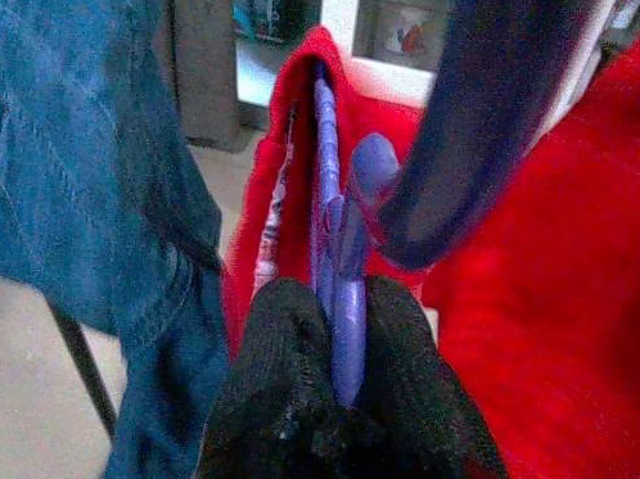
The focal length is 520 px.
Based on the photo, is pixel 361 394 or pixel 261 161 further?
pixel 261 161

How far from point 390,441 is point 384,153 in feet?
0.119

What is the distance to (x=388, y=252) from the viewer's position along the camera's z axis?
61 millimetres

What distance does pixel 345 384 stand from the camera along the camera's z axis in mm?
70

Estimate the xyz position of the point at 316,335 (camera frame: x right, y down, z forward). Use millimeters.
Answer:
(-1, 13, 71)

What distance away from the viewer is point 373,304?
78 millimetres

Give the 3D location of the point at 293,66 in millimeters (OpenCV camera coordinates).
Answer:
(-8, -49, 147)

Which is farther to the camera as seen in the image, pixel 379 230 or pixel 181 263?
pixel 181 263

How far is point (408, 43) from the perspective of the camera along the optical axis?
2.958ft

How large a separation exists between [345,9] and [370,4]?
1.74 inches

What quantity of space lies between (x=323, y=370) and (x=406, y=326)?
0.015 meters

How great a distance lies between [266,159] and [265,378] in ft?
0.325

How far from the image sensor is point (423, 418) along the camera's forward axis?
6.1cm

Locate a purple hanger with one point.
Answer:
[346,266]

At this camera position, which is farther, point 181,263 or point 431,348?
point 181,263

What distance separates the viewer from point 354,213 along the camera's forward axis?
69 mm

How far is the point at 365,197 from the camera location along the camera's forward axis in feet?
0.212

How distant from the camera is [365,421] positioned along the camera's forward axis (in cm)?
6.5
